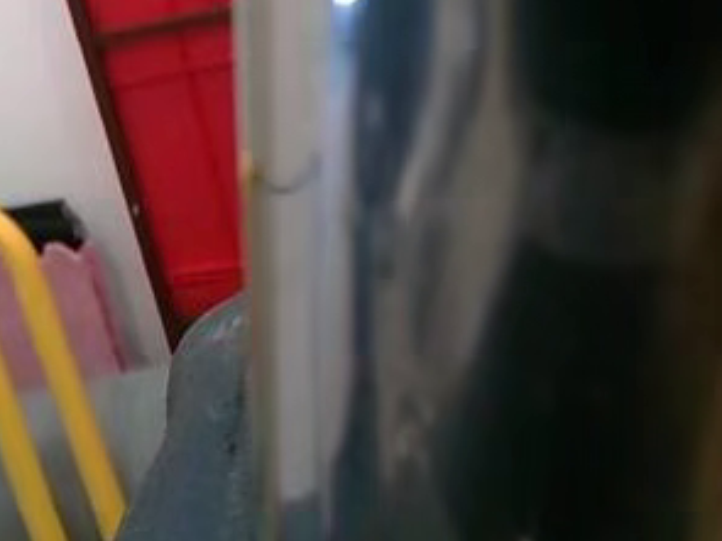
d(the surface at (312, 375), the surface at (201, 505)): 15 millimetres
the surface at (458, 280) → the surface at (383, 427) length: 13 millimetres
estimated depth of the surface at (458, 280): 83 millimetres
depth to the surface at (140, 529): 76 millimetres
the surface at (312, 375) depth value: 86 millimetres
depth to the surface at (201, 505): 77 millimetres
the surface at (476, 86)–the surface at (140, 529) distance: 44 millimetres
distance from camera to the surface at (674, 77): 84 millimetres
